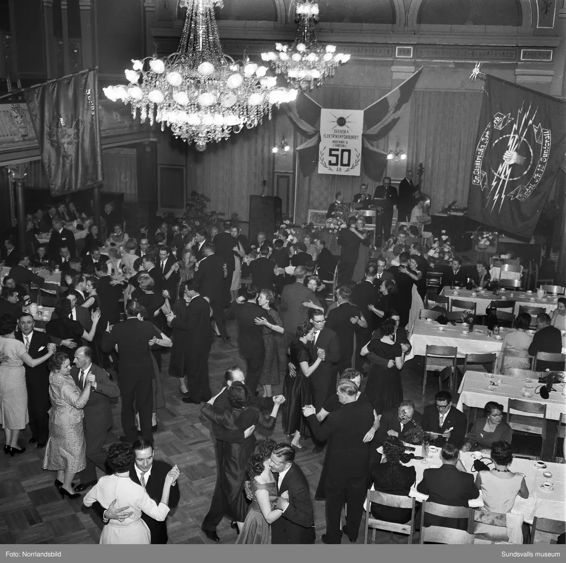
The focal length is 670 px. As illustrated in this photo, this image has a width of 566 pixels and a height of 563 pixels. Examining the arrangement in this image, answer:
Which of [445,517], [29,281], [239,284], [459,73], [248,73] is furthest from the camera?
[459,73]

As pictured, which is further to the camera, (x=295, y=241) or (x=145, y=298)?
(x=295, y=241)

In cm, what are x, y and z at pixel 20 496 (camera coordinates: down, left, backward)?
(180, 219, -562)

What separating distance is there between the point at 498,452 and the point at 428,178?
1165 cm

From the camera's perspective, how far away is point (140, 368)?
19.9 feet

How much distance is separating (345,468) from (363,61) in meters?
12.1

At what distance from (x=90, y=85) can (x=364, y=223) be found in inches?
202

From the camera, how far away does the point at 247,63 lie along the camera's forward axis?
6.70 meters

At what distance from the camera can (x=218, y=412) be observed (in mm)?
4664

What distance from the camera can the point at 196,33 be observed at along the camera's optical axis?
6.82 metres

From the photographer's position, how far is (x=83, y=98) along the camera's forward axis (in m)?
10.7

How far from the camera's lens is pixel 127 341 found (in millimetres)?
5953

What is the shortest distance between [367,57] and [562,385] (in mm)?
10490

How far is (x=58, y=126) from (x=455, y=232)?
8244 mm

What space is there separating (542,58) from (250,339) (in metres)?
10.8

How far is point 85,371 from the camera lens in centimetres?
530

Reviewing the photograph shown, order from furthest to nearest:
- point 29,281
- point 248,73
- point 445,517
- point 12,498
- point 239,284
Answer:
point 239,284 → point 29,281 → point 248,73 → point 12,498 → point 445,517

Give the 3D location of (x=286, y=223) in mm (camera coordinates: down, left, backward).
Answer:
(-1031, -63, -11953)

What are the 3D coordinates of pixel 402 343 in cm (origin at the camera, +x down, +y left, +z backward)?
(57, -110, -621)

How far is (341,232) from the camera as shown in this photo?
10.3 m

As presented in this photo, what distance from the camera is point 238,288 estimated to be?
10266 millimetres

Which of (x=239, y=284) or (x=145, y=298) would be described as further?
(x=239, y=284)

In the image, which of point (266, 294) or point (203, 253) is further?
point (203, 253)
